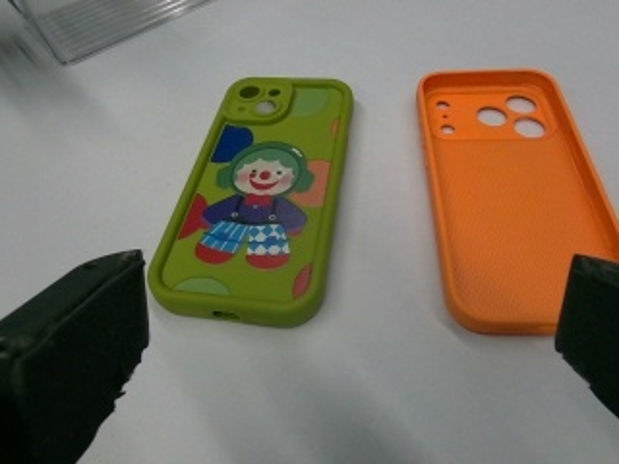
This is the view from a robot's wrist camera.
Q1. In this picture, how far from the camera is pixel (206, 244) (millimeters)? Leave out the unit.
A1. 187

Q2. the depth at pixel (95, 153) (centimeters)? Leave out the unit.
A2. 24.8

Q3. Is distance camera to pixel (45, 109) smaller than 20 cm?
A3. no

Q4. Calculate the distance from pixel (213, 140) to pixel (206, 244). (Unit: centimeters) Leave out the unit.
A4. 6.8

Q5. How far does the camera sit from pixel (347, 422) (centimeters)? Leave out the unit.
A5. 14.8

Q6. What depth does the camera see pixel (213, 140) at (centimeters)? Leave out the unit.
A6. 22.7

